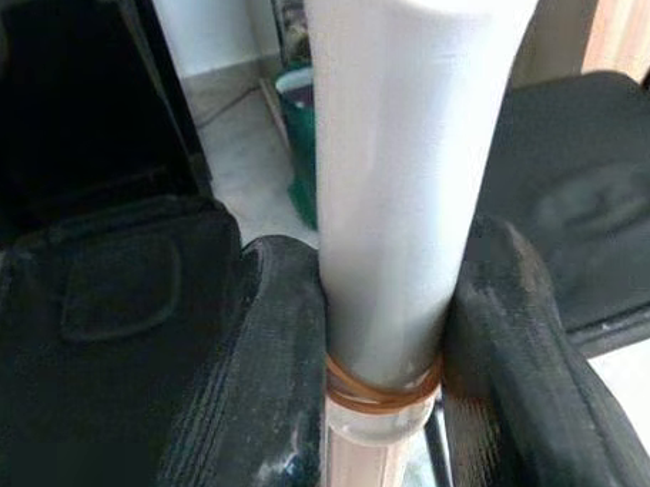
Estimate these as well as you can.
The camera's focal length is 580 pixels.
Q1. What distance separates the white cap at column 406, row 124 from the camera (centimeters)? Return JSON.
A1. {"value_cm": 6.2}

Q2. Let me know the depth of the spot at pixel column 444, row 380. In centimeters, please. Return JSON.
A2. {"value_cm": 8.6}

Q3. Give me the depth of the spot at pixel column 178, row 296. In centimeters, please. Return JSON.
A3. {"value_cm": 80.2}

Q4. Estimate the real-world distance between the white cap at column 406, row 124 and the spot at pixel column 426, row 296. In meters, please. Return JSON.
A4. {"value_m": 0.026}

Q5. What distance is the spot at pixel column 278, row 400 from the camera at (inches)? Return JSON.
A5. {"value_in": 2.4}

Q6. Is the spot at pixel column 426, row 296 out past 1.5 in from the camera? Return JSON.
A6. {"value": true}

